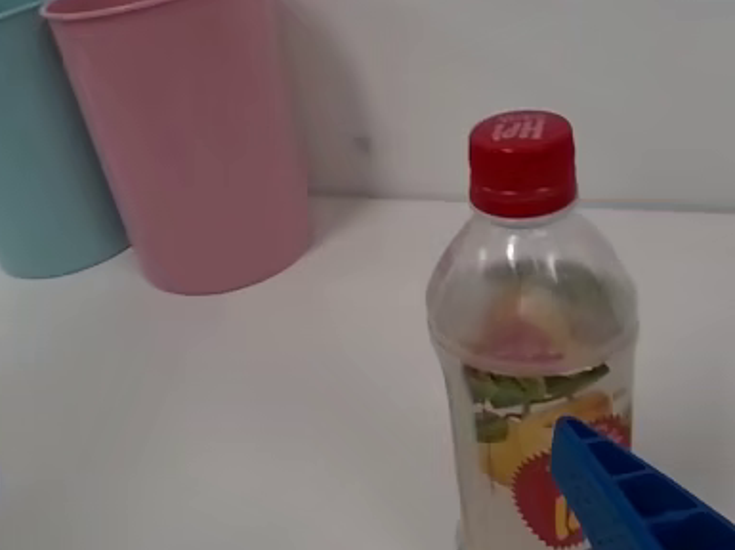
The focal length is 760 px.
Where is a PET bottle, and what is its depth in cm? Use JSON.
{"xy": [531, 382], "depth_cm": 22.9}
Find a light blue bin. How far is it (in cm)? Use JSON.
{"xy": [2, 130], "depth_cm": 57.8}
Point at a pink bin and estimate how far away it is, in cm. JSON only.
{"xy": [188, 123], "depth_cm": 50.3}
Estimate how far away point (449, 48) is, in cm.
55.6
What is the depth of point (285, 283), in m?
0.561
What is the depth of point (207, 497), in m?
0.395
